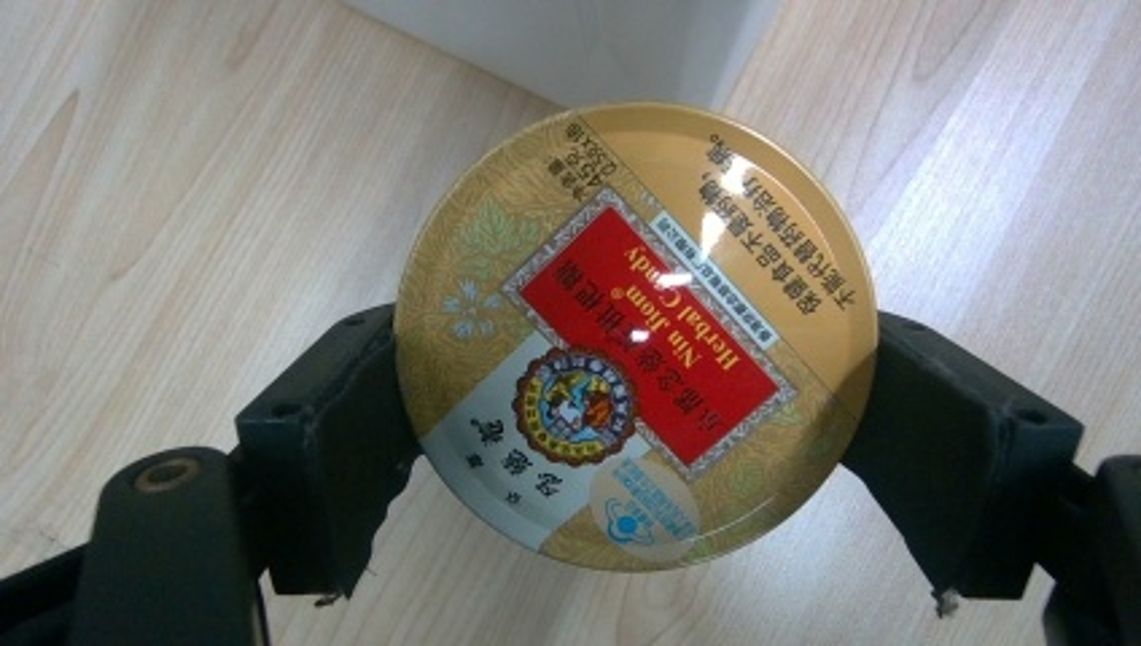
the white box at pixel column 587, row 49 depth from viewpoint (cm) = 14.5
the round gold-lidded tin at pixel column 636, row 313 distance from viewpoint (cm) = 8.0
the round gold-lidded tin at pixel column 636, row 313 width across (cm) = 6.9
